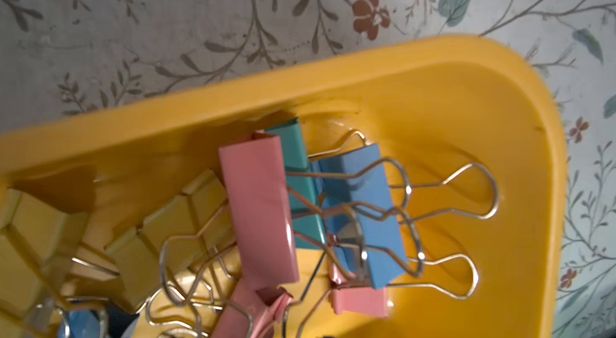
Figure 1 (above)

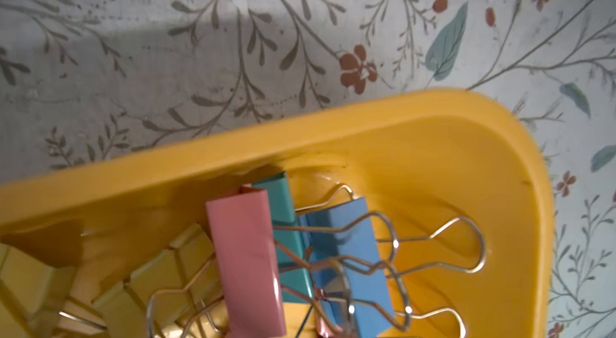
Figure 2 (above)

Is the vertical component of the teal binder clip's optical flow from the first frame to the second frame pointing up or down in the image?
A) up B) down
B) down

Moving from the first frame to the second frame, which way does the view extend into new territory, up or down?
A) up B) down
A) up

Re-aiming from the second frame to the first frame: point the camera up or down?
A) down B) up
A) down

